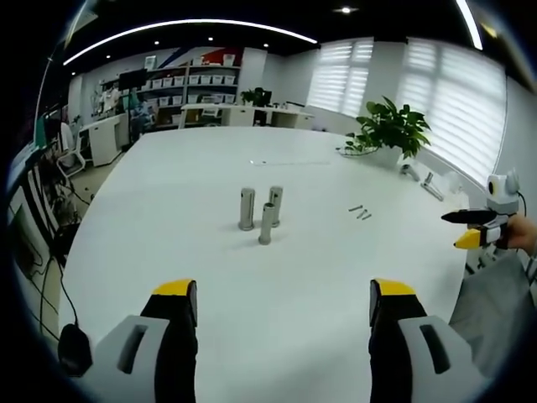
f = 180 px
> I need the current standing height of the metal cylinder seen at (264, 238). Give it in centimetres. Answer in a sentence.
The metal cylinder seen at (264, 238) rises 6.0 cm from the table.
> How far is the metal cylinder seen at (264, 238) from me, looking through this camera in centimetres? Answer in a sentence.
The distance between the lens and the metal cylinder seen at (264, 238) is 24.9 cm.
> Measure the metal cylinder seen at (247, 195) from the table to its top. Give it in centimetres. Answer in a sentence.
In this pose, the height of the metal cylinder seen at (247, 195) is 6.3 cm.
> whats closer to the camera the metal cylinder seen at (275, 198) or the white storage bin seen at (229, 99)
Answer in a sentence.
Measured from the camera, the closer of the metal cylinder seen at (275, 198) and the white storage bin seen at (229, 99) is the metal cylinder.
